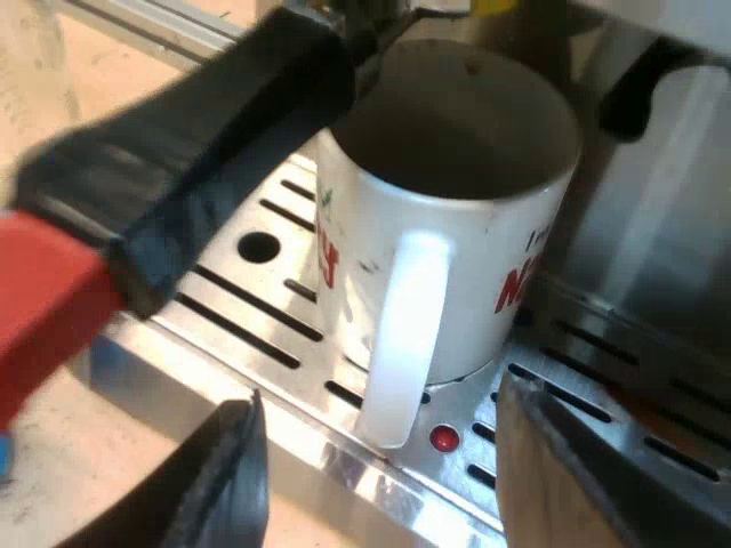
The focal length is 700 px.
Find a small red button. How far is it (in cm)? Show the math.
Position in the image: (442, 436)
Opposite edges: (434, 428), (455, 449)
Size in pixels = sqrt((455 - 434)**2 + (449 - 428)**2) = 30 px
Real size ~ 1.0 cm
Depth = focal length * real size / size in pixels = 700 * 1.0 / 30 = 23.3 cm
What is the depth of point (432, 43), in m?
0.241
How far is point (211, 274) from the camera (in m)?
0.293
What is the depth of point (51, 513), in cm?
27.3
